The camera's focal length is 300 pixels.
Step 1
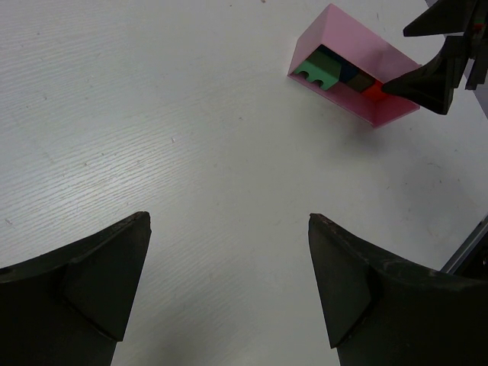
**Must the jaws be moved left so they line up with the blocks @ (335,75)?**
No

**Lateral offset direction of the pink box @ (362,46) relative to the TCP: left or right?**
The answer is right.

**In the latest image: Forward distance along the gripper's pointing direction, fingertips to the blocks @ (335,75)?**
29 centimetres or so.

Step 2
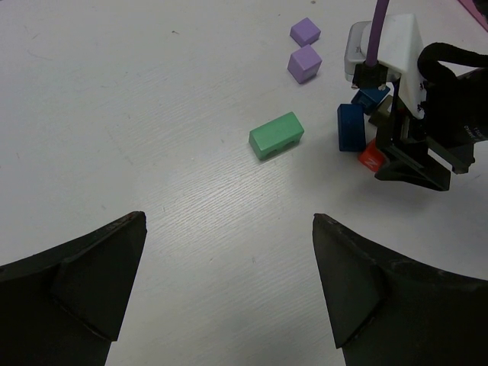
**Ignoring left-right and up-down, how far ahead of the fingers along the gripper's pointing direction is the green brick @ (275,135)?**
Approx. 19 centimetres.

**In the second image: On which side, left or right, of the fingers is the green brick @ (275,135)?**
My answer: right.

